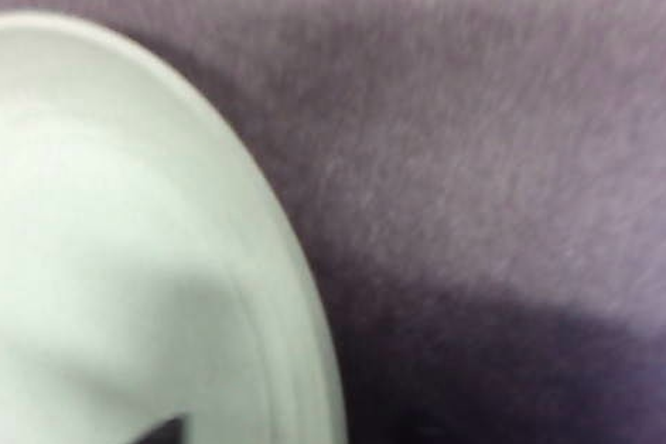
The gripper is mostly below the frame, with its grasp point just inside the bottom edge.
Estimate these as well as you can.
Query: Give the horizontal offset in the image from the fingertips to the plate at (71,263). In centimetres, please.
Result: left: 6.1 cm
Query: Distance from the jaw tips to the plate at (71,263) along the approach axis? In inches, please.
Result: 2.0 in
